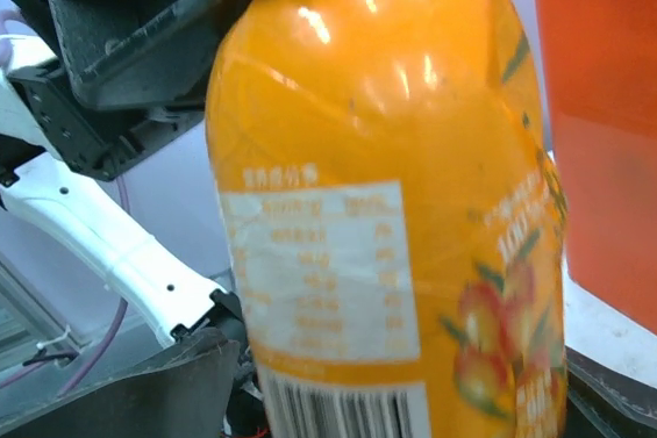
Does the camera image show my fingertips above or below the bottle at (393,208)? Below
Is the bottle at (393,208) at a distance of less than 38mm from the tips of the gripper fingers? Nope
